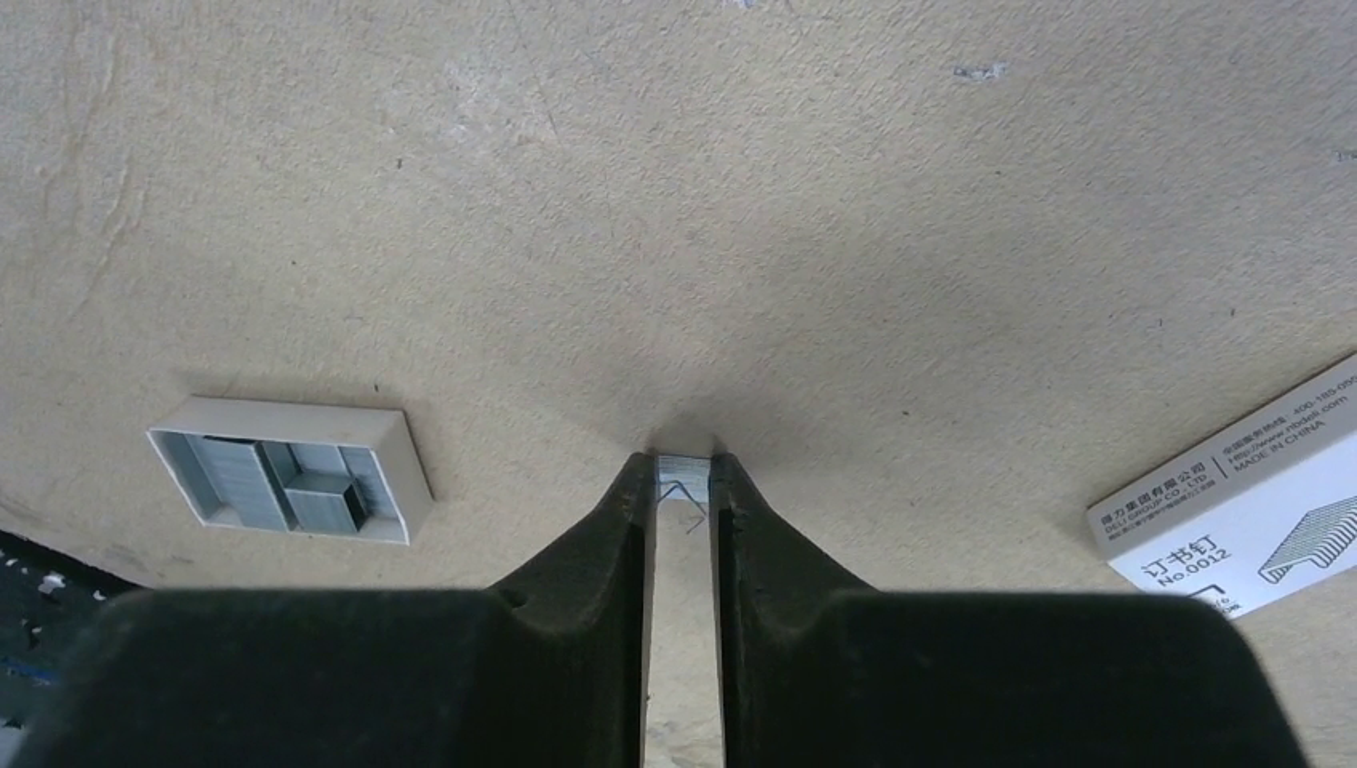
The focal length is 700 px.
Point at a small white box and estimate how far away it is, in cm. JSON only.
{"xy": [1228, 528], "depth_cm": 12.3}
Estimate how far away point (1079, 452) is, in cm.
13.7
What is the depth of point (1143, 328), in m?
0.12
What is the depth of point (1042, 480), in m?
0.14
